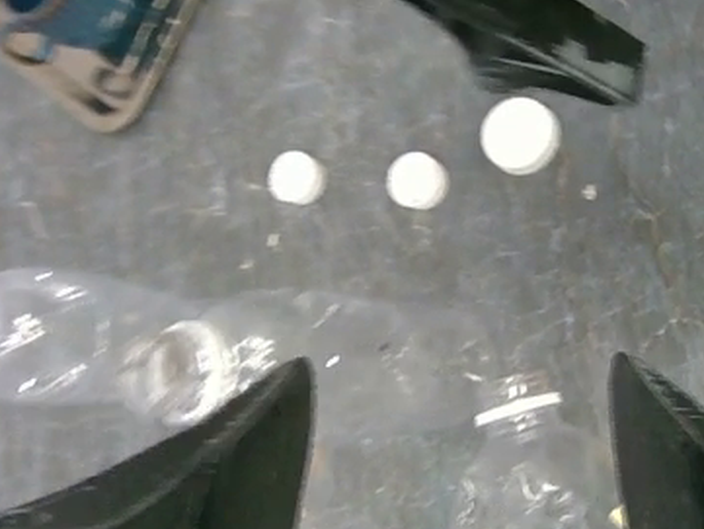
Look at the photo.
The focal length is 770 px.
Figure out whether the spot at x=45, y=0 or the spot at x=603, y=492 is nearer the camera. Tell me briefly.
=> The spot at x=603, y=492 is closer.
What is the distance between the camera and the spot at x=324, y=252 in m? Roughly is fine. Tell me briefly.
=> Around 0.47 m.
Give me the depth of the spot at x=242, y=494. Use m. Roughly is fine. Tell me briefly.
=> 0.11 m.
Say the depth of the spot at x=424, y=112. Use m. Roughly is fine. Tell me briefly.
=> The camera is 0.44 m from the spot at x=424, y=112.
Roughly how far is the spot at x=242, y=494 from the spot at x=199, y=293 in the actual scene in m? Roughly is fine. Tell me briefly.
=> My estimate is 0.42 m.
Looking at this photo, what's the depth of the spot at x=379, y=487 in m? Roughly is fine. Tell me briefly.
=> I'd say 0.43 m.
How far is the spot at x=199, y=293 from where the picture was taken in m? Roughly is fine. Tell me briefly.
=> Roughly 0.52 m from the viewpoint.
